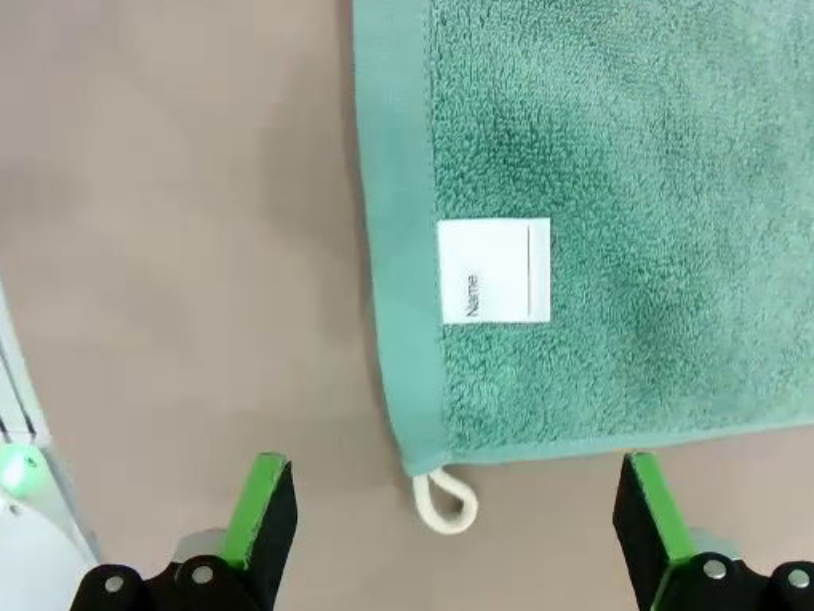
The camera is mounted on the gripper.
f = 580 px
The estimated width of the white tag is 3.1 cm.
From the look of it, the white tag is 16.3 cm from the camera.
